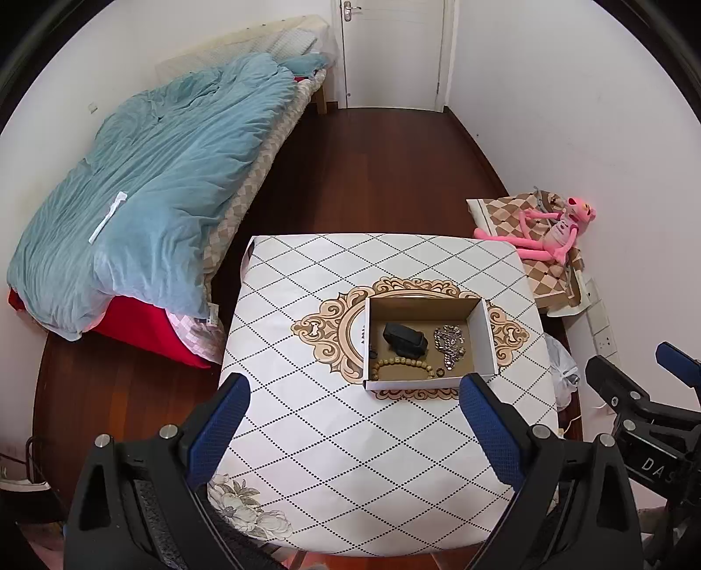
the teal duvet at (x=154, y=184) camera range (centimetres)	42.2
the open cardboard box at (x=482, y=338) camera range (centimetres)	36.3
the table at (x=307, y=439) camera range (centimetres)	34.6
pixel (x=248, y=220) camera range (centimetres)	120.7
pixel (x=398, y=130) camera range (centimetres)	167.8
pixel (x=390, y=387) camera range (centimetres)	35.7
